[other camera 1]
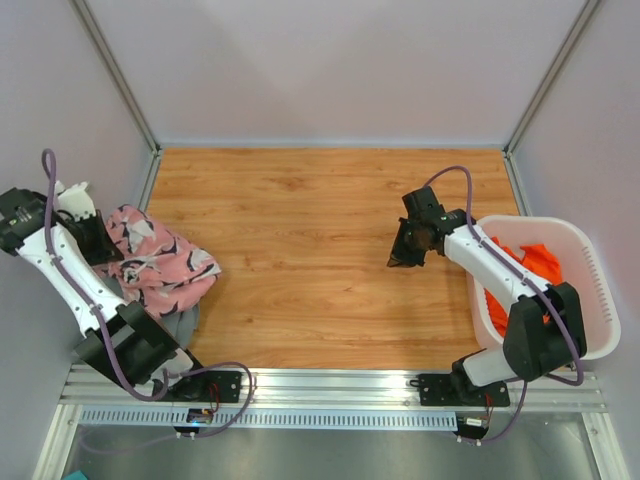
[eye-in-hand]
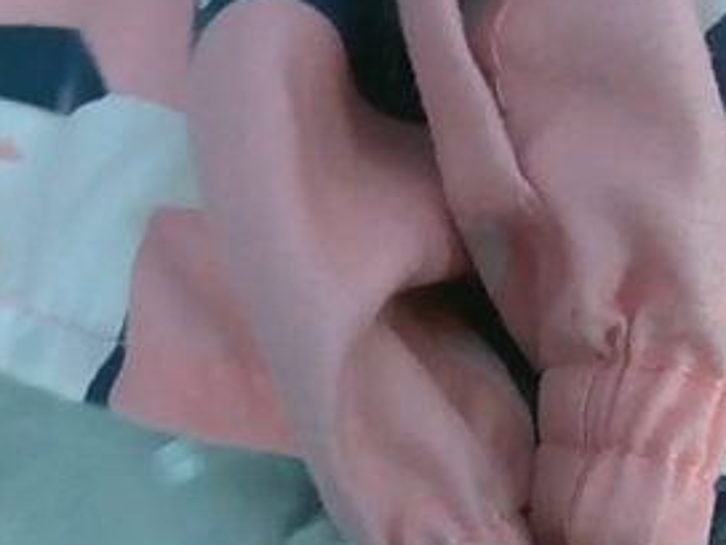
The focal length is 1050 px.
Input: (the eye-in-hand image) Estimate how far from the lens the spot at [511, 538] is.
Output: About 0.086 m
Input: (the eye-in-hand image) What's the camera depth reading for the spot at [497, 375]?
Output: About 0.100 m
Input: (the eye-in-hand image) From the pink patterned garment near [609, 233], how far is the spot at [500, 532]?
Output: About 0.028 m
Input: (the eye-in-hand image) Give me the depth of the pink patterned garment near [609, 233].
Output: About 0.092 m
